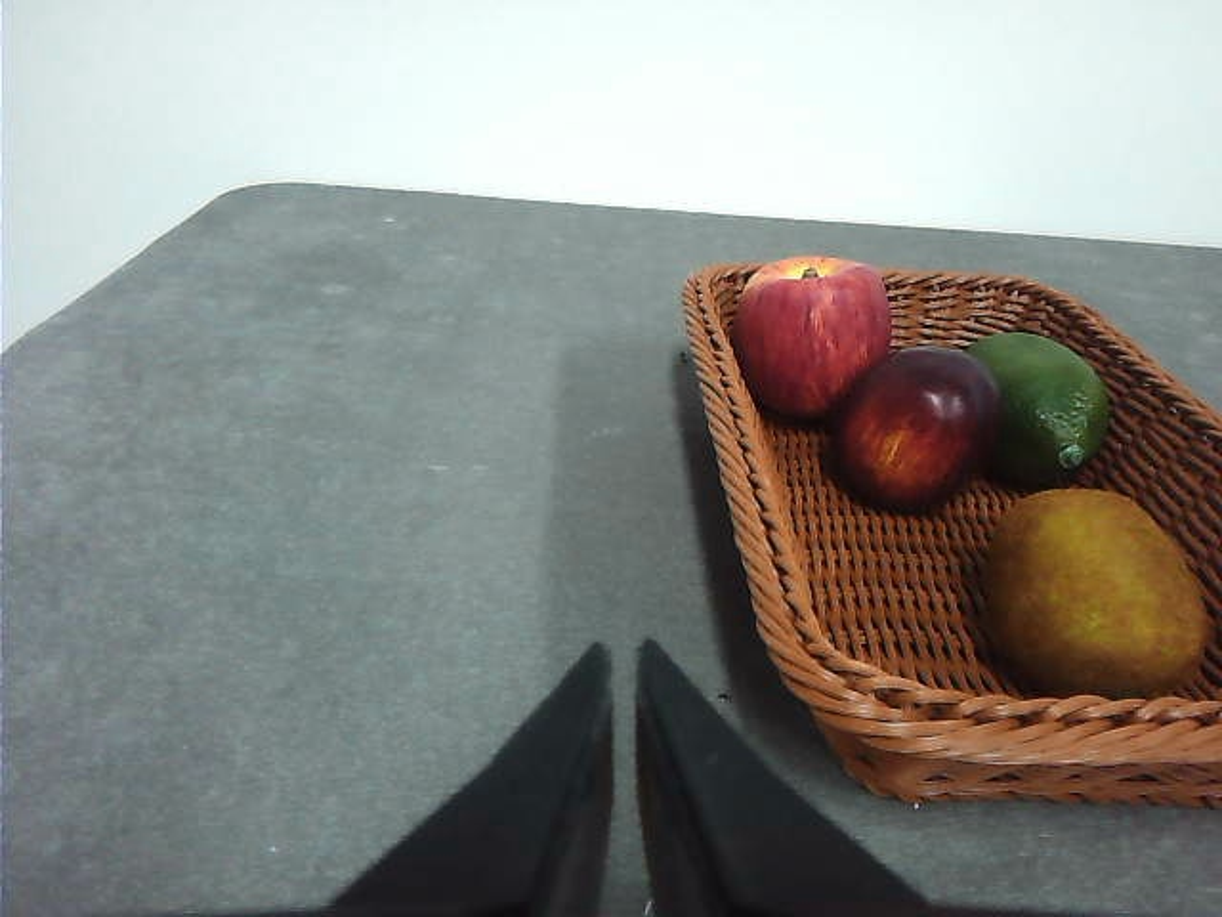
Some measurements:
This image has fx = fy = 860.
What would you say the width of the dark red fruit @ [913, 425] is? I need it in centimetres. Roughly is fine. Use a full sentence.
To grasp the dark red fruit @ [913, 425], the gripper must open about 7 centimetres.
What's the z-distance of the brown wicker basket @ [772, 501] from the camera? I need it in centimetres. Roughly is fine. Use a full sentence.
The camera is separated from the brown wicker basket @ [772, 501] by 26 centimetres.
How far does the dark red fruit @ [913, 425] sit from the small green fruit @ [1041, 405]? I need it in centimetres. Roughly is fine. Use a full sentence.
The dark red fruit @ [913, 425] lies at a distance from the small green fruit @ [1041, 405] of about 6 centimetres.
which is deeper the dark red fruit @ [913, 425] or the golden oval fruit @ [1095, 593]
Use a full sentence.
In this photo, of the dark red fruit @ [913, 425] and the golden oval fruit @ [1095, 593], the more distant one is the dark red fruit.
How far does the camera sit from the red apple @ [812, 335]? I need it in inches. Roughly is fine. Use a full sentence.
The range from the camera to the red apple @ [812, 335] is 14 inches.
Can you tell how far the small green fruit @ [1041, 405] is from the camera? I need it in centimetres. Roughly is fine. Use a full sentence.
Looking through the camera, the small green fruit @ [1041, 405] is about 34 centimetres away.
